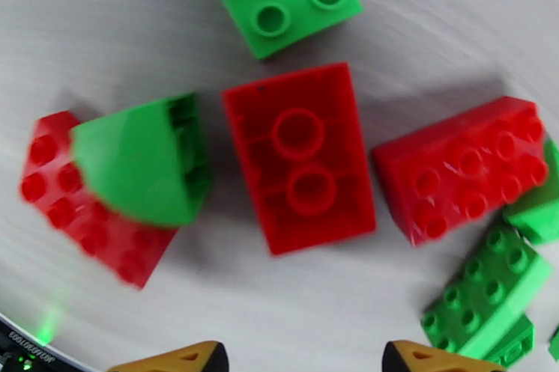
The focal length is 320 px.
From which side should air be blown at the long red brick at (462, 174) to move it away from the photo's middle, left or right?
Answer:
Left.
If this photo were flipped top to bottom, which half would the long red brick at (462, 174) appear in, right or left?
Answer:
Right.
